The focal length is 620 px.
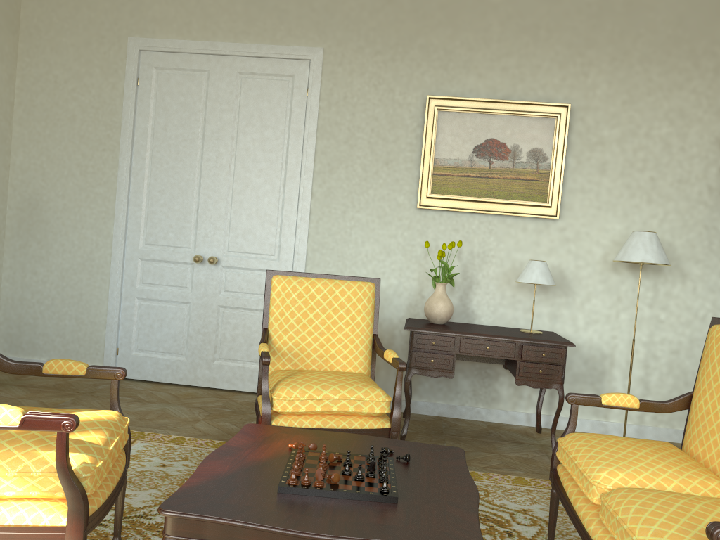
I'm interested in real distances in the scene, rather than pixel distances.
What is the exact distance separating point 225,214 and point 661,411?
3.55m

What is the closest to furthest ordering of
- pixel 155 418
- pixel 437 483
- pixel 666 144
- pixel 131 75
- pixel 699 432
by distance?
pixel 437 483, pixel 699 432, pixel 155 418, pixel 666 144, pixel 131 75

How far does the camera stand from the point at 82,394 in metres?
4.65

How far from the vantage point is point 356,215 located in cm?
496

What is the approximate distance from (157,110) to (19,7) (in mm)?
1455

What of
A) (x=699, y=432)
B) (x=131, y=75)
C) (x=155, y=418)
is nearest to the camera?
(x=699, y=432)

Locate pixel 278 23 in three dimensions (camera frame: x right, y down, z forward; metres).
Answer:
(-0.65, -1.97, 4.99)

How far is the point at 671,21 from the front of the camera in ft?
15.4

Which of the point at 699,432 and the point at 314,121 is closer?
the point at 699,432

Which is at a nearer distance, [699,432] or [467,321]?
[699,432]

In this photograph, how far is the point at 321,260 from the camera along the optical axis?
16.4 feet

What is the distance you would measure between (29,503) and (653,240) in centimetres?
402

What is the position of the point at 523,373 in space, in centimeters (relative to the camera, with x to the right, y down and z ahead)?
(107, 68, 407)

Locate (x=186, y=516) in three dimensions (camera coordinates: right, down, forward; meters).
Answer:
(-0.46, 0.66, 1.67)

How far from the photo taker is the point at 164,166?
512cm

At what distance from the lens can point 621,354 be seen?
4774 millimetres

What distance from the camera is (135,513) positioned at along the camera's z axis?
2.72m

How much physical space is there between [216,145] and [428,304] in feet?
7.14

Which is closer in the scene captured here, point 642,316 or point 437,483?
point 437,483

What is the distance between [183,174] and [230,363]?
5.24 ft

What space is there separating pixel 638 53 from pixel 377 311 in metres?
2.96

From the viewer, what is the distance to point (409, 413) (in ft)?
13.7

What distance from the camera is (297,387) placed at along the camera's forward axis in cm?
301
